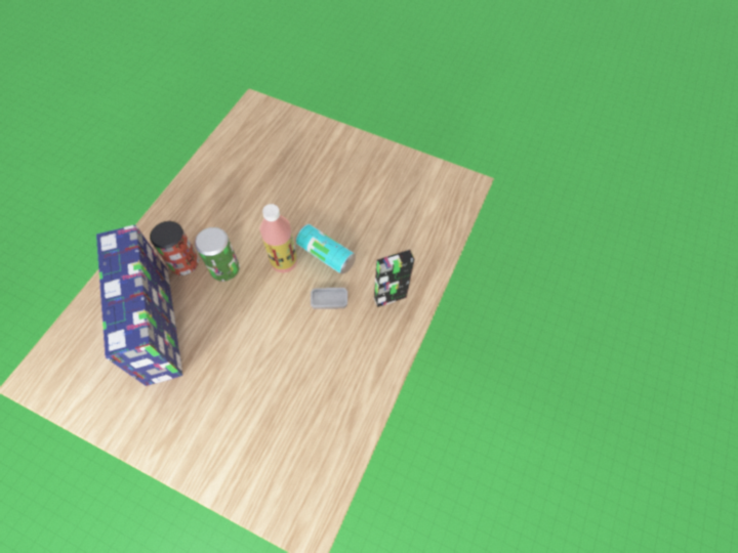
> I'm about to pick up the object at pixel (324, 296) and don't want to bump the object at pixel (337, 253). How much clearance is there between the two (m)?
~0.031 m.
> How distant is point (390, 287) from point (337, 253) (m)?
~0.147 m.
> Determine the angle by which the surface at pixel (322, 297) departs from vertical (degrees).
~89 degrees.
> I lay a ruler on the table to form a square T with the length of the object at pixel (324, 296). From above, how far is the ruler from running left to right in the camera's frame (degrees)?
~86 degrees.
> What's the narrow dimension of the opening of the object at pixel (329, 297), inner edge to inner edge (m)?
~0.036 m.
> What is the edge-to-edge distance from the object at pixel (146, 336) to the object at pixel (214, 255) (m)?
~0.087 m.
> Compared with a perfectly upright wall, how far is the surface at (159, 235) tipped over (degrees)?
~90 degrees.
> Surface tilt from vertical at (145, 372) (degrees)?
~0 degrees.
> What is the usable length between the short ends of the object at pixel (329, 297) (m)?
~0.070 m.
